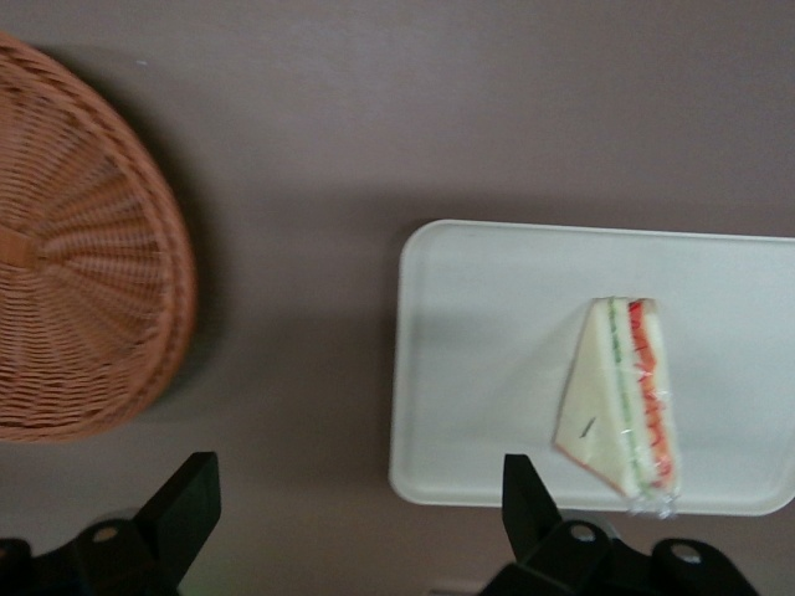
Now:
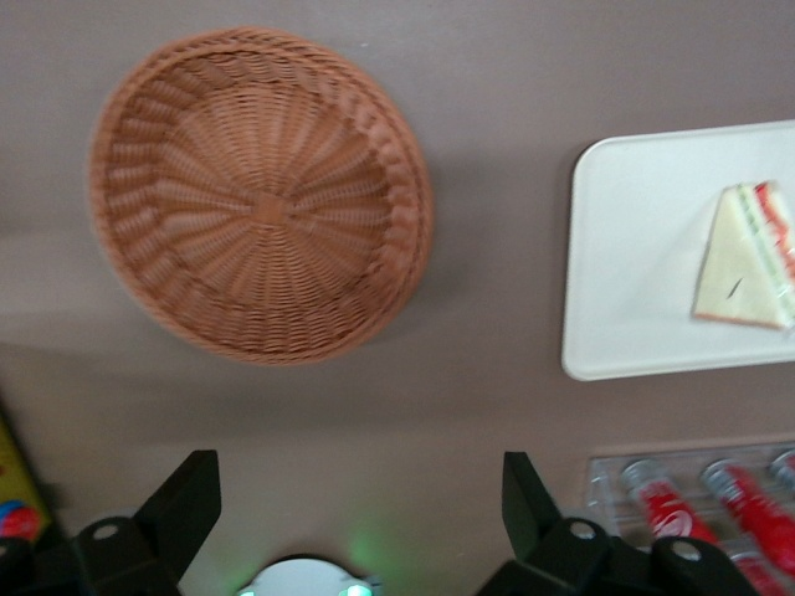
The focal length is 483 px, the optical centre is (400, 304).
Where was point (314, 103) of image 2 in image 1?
[68, 125]
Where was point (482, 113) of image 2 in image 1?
[290, 167]
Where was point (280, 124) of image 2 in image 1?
[22, 144]
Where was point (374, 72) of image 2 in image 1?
[152, 98]
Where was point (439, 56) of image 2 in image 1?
[234, 89]
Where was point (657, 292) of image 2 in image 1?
[511, 410]
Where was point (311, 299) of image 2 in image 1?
[75, 361]
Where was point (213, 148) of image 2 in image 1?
out of view
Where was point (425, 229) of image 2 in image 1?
[182, 302]
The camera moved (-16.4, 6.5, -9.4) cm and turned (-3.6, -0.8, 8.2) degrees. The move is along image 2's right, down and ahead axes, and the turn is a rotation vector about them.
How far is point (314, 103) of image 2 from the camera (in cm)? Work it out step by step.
Same point in image 1: (68, 125)
Lens distortion: small
Without the rotation = (68, 125) rotated by (3.6, 0.8, -8.2) degrees = (46, 142)
Parallax in x = 46 - 314 = -268 px
Pixels from centre = 46 - 400 = -354 px
Depth = (focal length * move right - pixels from centre * move ahead) / parallax = (483 * (-16.4) - (-354) * (-9.4)) / (-268) = (-7921.2 - 3327.6) / (-268) = -11248.8 / (-268) = 42.0 cm
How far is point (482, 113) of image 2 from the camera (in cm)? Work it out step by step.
Same point in image 1: (290, 167)
Lens distortion: small
Without the rotation = (290, 167) rotated by (3.6, 0.8, -8.2) degrees = (274, 151)
Parallax in x = 274 - 482 = -208 px
Pixels from centre = 274 - 400 = -126 px
Depth = (focal length * move right - pixels from centre * move ahead) / parallax = (483 * (-16.4) - (-126) * (-9.4)) / (-208) = (-7921.2 - 1184.4) / (-208) = -9105.6 / (-208) = 43.8 cm
